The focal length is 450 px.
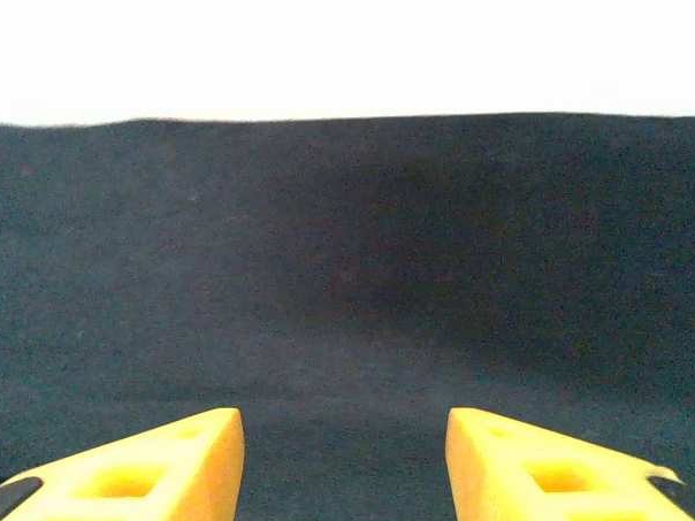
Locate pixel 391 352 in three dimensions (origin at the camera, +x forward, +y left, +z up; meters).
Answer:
(0.135, -0.013, -0.027)

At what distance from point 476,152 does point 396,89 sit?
2.9cm

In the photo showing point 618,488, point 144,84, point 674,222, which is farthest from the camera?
point 144,84

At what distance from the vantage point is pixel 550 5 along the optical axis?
0.118 metres

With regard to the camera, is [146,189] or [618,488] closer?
[618,488]

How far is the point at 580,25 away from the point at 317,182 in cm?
8.1

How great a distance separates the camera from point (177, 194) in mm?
143

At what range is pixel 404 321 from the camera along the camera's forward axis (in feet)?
0.437

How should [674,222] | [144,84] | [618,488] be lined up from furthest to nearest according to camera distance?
1. [144,84]
2. [674,222]
3. [618,488]

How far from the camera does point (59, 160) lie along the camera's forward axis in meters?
0.150

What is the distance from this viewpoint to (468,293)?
129 millimetres

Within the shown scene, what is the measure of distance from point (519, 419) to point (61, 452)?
0.158 meters

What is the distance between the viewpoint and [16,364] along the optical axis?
16.1 centimetres

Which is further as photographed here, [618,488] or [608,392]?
[608,392]

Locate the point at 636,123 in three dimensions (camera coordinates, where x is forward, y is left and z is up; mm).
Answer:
(117, -75, 36)

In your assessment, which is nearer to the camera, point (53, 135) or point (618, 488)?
point (618, 488)

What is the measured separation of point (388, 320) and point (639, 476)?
7.7 cm

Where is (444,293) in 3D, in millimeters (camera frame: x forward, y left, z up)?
(130, -28, -10)

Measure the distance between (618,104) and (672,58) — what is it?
0.63 inches

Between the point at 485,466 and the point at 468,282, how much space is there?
0.064 meters

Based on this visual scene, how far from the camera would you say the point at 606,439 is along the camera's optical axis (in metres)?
0.126

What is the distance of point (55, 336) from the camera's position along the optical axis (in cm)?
15.7

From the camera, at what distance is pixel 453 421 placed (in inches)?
3.50
